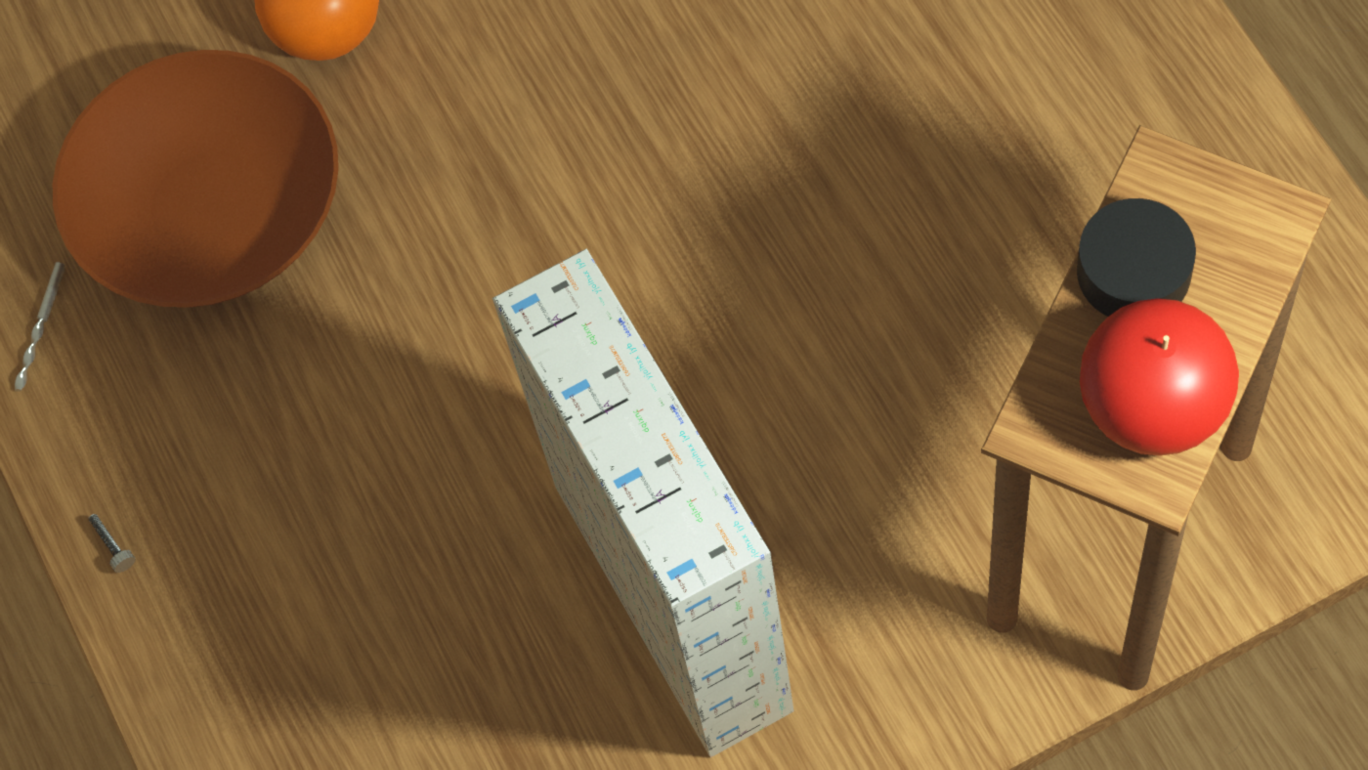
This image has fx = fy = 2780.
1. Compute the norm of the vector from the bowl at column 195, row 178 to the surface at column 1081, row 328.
About 2.1 ft apart.
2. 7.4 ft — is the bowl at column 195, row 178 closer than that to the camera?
Yes
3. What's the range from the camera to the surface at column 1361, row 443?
Close to 5.3 ft.
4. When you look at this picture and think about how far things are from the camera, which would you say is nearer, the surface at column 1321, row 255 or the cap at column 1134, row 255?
The cap at column 1134, row 255, it seems.
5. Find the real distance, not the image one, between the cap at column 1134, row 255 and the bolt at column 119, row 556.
It's about 2.1 ft.
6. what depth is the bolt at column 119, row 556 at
About 5.4 ft from the camera.
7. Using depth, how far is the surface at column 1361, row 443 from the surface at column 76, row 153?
Roughly 2.6 ft in a straight line.
